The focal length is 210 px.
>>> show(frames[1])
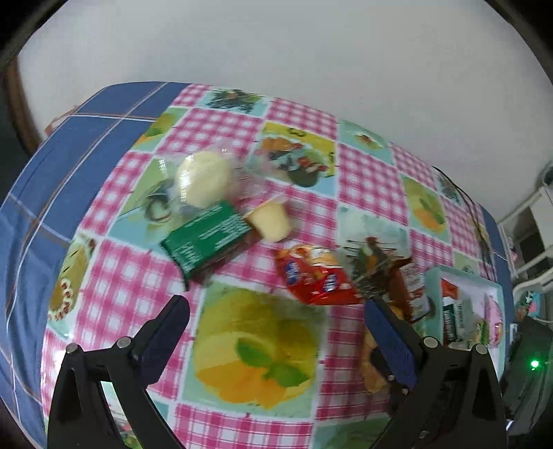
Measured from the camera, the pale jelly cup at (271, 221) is 19.3 cm away.
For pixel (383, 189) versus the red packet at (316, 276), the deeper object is pixel (383, 189).
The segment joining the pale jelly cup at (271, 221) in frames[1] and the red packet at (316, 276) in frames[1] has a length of 6.6 cm.
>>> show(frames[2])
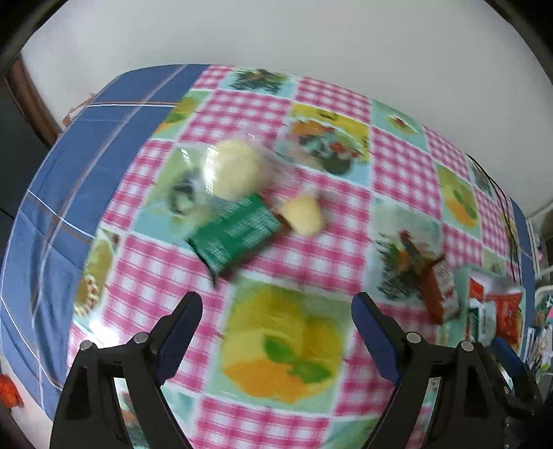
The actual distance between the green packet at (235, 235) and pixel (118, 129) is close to 28.0 cm.
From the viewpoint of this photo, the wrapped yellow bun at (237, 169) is 17.3 cm away.
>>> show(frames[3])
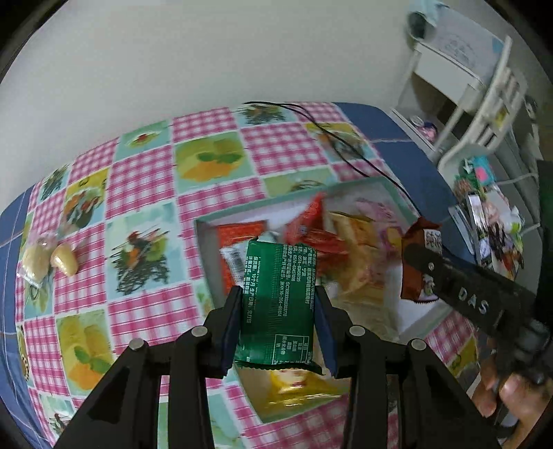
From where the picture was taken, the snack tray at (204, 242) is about 23.5 cm away.
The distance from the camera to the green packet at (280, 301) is 10.8 cm.
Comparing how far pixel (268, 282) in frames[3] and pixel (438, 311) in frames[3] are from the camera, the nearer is pixel (268, 282) in frames[3].
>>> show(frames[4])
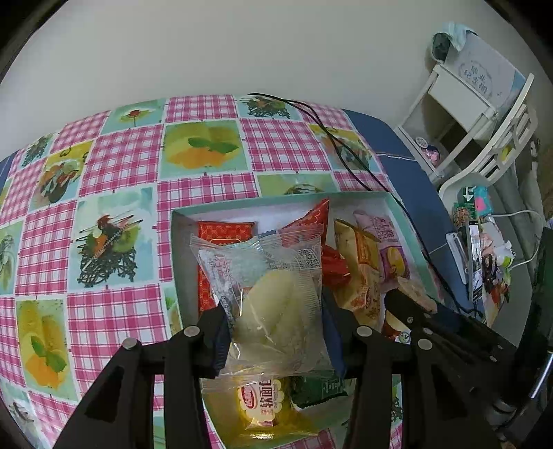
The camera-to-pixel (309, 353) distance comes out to 10.2 cm.
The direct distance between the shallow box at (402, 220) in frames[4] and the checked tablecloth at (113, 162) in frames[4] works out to 42.0 cm.
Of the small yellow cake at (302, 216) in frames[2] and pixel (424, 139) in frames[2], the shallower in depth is the small yellow cake at (302, 216) in frames[2].
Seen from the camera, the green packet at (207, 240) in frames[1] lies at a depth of 17.3 cm.
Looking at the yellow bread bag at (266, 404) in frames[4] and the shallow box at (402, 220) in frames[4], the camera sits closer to the yellow bread bag.
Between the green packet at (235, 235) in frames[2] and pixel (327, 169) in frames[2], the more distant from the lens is pixel (327, 169) in frames[2].
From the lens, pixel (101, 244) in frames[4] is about 17.7 cm away.
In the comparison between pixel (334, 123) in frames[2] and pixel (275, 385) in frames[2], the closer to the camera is pixel (275, 385) in frames[2].
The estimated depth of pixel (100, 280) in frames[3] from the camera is 20.8 cm.
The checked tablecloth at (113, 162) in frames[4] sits 21.7 cm from the camera.
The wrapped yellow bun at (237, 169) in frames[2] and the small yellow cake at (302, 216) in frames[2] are 7.0 cm apart.
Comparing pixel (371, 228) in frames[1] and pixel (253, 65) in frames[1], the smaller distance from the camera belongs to pixel (371, 228) in frames[1].
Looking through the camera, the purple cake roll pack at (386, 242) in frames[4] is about 22.1 cm away.
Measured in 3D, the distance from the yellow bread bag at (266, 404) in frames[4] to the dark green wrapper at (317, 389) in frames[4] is 5.5 cm.
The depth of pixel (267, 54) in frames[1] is 27.5 cm.
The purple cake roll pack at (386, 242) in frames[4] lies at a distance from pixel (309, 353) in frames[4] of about 17.2 cm.
